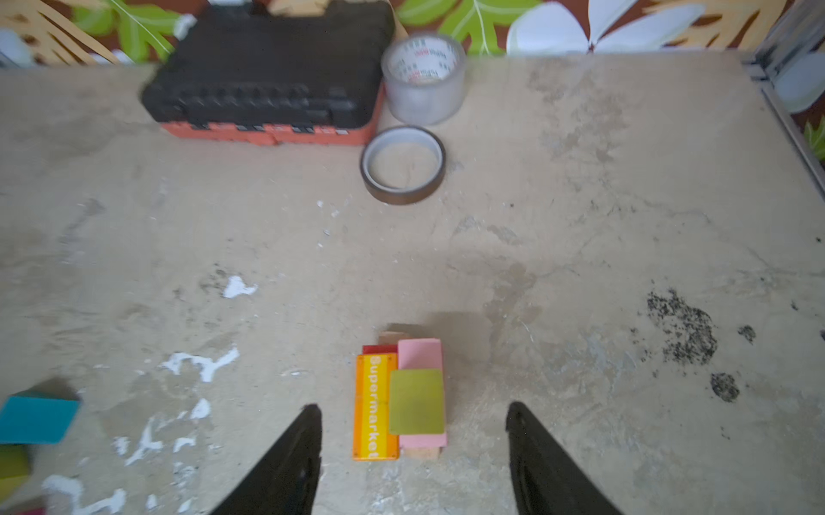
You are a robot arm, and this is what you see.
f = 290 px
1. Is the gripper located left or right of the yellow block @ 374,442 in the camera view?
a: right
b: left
a
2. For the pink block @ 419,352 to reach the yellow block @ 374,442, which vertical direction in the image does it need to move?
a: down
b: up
a
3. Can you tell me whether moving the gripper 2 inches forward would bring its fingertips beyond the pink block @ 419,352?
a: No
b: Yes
a
